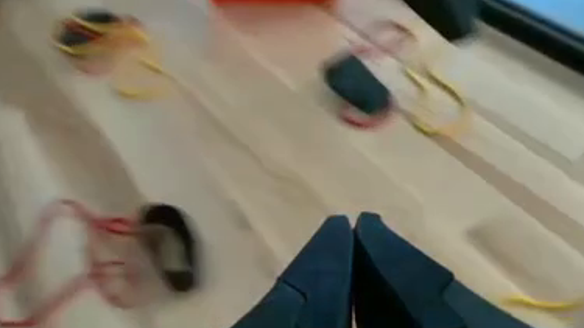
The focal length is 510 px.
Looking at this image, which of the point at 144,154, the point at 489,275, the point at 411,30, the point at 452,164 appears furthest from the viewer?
the point at 411,30

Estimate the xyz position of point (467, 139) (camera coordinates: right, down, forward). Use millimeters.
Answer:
(120, -17, 340)

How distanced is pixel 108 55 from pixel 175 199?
186mm

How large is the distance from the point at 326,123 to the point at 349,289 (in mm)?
294

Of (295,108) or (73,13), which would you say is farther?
(73,13)

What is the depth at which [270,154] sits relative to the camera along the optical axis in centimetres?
34.4

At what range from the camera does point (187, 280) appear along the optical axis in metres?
0.273

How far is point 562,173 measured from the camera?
314 millimetres

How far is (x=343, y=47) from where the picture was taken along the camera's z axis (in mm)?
423

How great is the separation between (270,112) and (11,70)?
0.235 m

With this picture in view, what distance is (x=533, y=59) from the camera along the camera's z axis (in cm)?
39.5

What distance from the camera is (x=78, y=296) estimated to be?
0.280m

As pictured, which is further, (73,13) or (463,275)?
(73,13)

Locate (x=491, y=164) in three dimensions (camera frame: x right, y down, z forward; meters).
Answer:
(0.130, 0.000, 0.323)

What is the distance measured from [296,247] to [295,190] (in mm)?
43

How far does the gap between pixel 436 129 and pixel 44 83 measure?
31.6cm

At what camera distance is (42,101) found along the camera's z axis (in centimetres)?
40.0

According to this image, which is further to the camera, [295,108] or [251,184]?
[295,108]

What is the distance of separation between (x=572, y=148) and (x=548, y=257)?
0.305 ft

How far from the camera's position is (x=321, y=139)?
0.350 meters

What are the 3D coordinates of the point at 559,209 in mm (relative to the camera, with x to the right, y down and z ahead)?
(160, 27, 296)

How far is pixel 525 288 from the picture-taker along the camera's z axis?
263 mm

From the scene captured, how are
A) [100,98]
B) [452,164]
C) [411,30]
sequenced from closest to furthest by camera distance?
[452,164]
[100,98]
[411,30]
